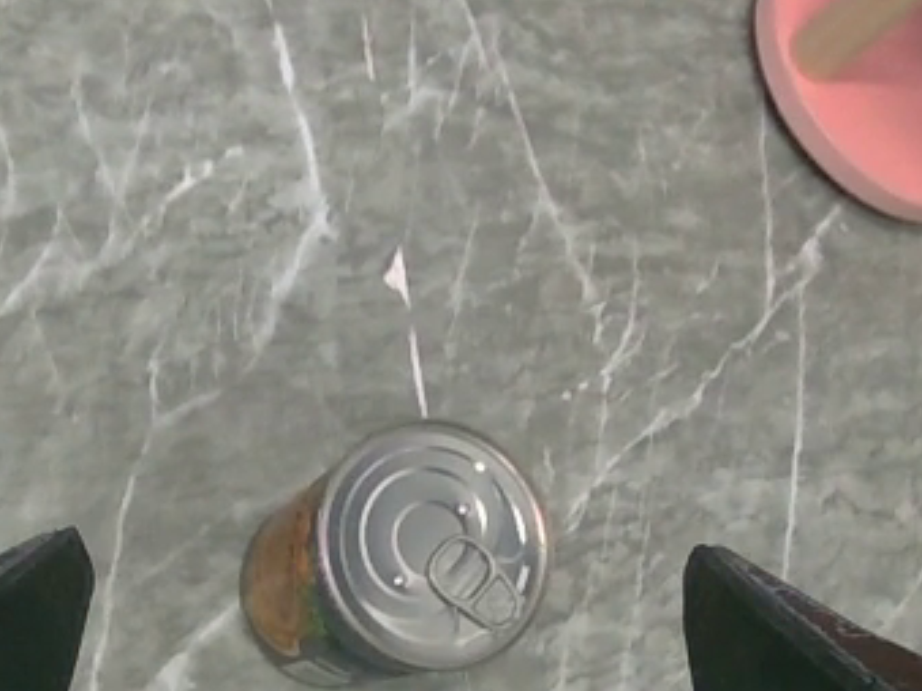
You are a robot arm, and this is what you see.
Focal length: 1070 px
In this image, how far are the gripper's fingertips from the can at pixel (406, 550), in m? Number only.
0.159
